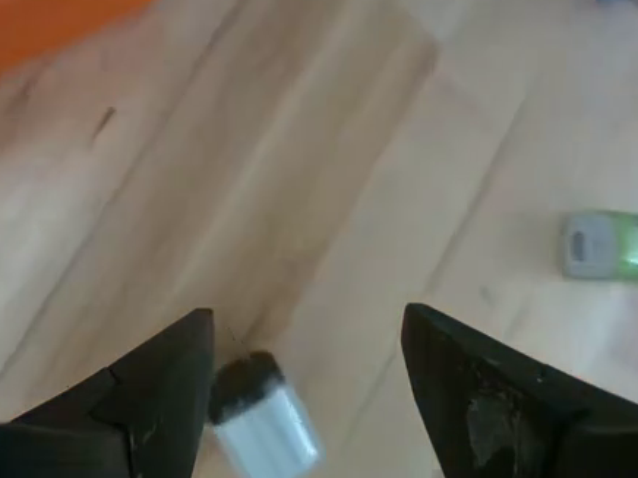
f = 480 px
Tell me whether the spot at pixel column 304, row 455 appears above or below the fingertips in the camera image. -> Below.
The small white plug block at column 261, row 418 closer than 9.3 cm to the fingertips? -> Yes.
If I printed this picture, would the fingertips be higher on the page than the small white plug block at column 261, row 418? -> Yes.
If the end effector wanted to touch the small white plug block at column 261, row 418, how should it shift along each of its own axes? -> 1.3 cm left; 4.4 cm down; 2.1 cm forward.
